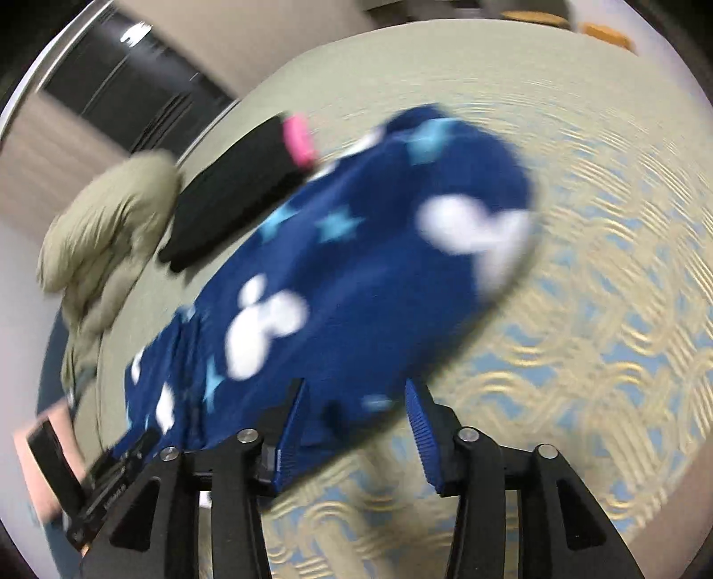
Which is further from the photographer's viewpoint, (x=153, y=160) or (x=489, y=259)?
(x=153, y=160)

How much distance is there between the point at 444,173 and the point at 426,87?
0.270 metres

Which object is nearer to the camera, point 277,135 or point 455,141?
point 455,141

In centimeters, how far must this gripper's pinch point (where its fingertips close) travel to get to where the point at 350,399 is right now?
2.4

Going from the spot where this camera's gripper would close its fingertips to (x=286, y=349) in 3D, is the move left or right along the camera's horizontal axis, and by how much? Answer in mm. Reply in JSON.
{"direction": "left", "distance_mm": 49}

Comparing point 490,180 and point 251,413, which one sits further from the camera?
point 251,413

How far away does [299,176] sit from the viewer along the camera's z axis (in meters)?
0.297

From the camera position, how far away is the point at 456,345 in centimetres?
15.8

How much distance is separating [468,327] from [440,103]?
0.915ft

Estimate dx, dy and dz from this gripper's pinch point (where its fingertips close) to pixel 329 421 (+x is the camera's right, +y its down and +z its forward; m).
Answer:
(-0.018, 0.028, 0.022)

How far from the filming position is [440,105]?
0.823 ft

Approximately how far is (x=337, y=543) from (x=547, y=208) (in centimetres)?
27.9

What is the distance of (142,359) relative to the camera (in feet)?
1.018

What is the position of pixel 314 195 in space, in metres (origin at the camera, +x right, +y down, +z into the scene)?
(-0.039, -0.104, 0.232)

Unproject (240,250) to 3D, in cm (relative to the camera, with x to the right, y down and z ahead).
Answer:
(-12.8, -6.5, 27.7)

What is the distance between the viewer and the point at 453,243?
0.140m

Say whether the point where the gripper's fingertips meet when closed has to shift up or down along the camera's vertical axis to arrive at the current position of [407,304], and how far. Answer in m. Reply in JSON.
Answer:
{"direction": "up", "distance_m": 0.040}

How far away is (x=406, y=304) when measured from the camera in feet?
0.488

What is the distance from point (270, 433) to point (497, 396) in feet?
0.392

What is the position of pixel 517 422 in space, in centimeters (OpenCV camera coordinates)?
(8.6, 6.1, 12.2)

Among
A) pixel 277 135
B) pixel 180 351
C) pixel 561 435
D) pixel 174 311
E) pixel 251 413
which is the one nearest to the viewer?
pixel 561 435

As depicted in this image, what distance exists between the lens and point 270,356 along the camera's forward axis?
0.188 meters

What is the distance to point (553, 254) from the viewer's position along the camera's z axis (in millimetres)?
142

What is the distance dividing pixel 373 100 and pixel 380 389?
0.413 m

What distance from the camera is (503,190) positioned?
0.132 m

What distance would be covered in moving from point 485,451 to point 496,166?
153 millimetres

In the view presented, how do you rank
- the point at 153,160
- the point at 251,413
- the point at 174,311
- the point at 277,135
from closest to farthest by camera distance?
1. the point at 251,413
2. the point at 277,135
3. the point at 174,311
4. the point at 153,160
